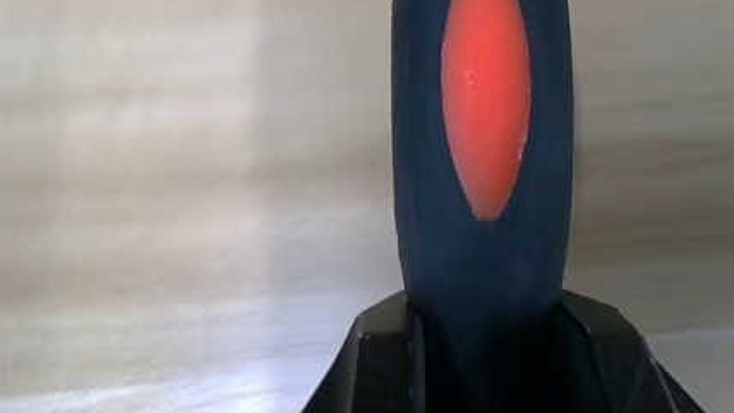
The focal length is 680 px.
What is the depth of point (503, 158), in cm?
8.3
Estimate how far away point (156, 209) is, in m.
0.12
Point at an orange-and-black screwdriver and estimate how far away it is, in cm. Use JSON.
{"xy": [486, 122], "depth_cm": 8.3}
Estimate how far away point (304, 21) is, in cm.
12.6
